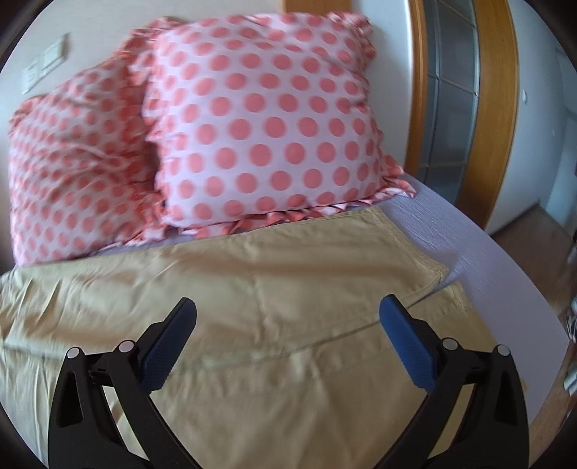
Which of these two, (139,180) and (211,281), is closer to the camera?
(211,281)

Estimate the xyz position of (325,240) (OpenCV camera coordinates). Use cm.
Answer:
(5.0, 0.8, 29.7)

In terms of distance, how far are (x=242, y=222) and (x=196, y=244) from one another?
7.5 cm

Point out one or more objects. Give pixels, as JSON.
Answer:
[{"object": "lavender sheet", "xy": [505, 274]}]

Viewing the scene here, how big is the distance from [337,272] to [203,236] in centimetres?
19.3

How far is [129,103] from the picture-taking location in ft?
0.932

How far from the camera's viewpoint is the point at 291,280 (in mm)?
240

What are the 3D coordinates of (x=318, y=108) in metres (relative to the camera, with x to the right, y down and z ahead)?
(0.042, -0.176, 0.273)

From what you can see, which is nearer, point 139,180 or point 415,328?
point 415,328

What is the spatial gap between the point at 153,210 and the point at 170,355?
1.094 feet

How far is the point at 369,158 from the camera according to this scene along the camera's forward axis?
32.4 cm

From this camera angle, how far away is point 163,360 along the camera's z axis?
6.9 centimetres

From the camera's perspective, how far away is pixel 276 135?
0.265 metres

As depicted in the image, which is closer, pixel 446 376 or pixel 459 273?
pixel 446 376

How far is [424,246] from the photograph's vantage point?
0.905ft

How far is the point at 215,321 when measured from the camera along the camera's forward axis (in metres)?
0.197

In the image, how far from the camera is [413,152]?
58.2 centimetres

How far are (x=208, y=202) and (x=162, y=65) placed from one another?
0.249 metres
